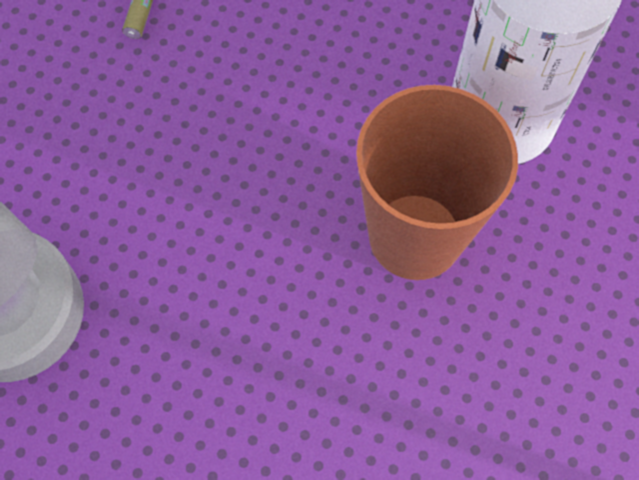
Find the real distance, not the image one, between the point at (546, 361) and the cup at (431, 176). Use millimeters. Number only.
136
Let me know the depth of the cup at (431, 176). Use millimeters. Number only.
572
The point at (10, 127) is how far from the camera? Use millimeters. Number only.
618
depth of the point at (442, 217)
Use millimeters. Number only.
589
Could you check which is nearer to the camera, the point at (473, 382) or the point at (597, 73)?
point at (473, 382)
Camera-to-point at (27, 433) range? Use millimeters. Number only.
538
